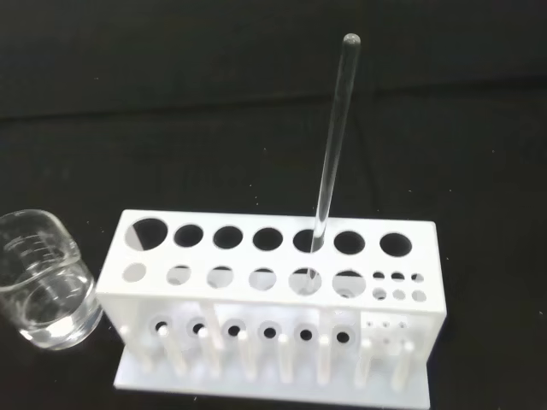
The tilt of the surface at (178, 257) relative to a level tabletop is 2°.
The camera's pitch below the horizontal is 51°.
